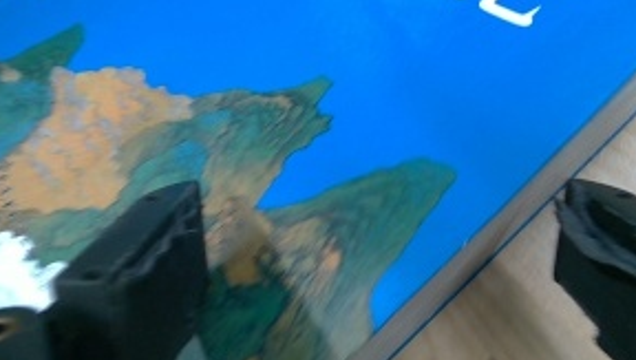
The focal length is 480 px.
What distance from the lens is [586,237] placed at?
0.077 meters

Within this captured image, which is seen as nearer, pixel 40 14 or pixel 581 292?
pixel 581 292

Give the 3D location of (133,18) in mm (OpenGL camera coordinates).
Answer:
(-54, 48, -143)

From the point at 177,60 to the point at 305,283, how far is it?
74 mm

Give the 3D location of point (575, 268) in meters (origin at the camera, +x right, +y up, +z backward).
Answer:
(0.043, -0.015, -0.078)

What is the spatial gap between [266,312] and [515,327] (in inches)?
2.40

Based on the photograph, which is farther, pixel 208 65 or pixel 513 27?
pixel 208 65

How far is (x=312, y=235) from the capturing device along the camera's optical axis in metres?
0.100

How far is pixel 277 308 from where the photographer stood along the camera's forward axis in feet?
0.314

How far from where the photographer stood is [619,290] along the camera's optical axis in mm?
68

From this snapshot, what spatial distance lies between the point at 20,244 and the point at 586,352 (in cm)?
13.6

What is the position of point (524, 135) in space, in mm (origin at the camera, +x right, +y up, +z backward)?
(42, 9, -95)

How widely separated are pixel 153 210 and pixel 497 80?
7.5 centimetres

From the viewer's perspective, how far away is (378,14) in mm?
121

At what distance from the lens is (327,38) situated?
0.400ft

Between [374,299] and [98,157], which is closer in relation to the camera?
[374,299]

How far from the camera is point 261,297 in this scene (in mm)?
98

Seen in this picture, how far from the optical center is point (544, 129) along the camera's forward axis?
0.095 meters

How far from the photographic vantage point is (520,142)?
0.095 metres

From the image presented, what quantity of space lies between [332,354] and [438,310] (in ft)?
0.132

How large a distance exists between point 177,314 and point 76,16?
4.57 inches

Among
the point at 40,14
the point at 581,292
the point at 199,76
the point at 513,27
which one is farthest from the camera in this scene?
the point at 40,14

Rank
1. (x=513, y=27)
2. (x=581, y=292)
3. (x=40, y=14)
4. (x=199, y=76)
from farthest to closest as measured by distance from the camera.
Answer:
(x=40, y=14) > (x=199, y=76) > (x=513, y=27) > (x=581, y=292)
